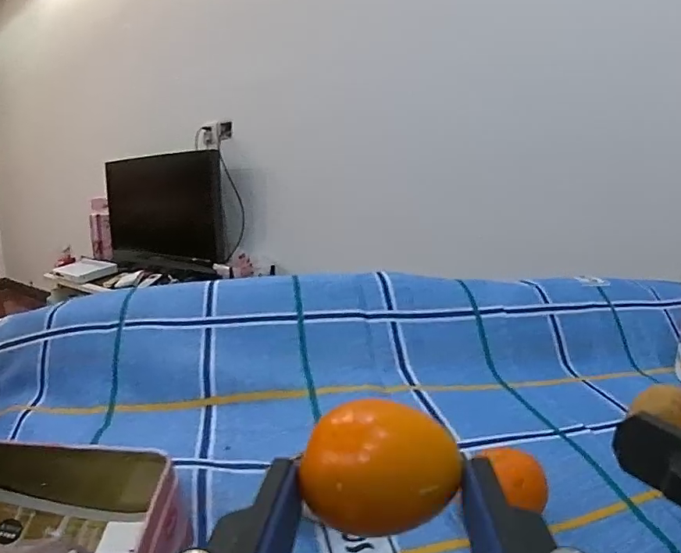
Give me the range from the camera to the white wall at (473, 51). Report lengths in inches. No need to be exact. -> around 51 inches
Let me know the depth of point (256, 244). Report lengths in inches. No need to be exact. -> around 73 inches
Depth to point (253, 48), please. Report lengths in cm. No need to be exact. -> around 170 centimetres
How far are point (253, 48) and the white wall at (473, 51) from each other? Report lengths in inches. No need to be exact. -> around 34 inches
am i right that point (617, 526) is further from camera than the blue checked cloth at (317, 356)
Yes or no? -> no
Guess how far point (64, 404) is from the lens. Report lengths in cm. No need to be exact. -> around 33 centimetres
